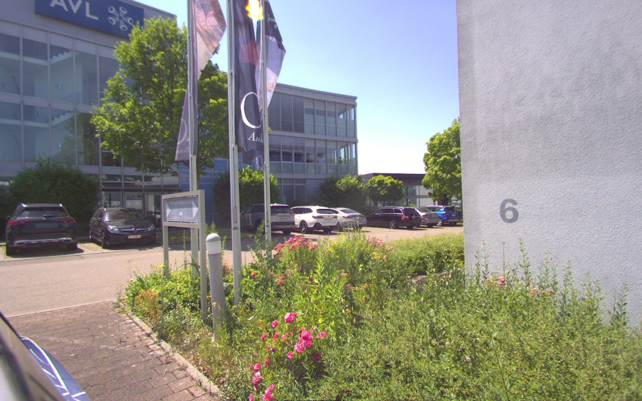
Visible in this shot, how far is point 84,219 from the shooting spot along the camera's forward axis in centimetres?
1701

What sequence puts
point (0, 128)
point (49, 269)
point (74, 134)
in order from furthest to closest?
point (74, 134) → point (0, 128) → point (49, 269)

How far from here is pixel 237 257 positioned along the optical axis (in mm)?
10725

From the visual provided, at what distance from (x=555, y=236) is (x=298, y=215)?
47.9ft

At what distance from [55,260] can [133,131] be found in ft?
22.7

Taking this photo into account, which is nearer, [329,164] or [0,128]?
[0,128]

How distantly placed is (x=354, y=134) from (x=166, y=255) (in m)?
25.2

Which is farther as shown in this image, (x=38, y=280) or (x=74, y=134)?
(x=74, y=134)

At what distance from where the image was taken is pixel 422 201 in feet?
206

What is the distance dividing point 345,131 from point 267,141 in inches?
334

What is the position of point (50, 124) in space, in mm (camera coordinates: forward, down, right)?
(19145, -4155, -15204)

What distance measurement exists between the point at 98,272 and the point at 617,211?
1021cm

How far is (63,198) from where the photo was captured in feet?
52.2

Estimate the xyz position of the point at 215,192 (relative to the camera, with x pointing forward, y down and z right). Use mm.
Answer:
(23211, -424, -6996)

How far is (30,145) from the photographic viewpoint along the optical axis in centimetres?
2084

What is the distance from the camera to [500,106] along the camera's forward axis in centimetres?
568

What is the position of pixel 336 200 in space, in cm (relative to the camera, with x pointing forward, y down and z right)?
(2708, 11, 168)

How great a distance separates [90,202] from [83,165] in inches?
223

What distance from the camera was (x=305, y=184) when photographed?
30.0 meters

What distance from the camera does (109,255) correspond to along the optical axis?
10853 millimetres

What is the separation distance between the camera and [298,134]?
29725 mm

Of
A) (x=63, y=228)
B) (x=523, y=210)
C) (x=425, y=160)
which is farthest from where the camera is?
(x=425, y=160)

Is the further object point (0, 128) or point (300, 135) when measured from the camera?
point (300, 135)
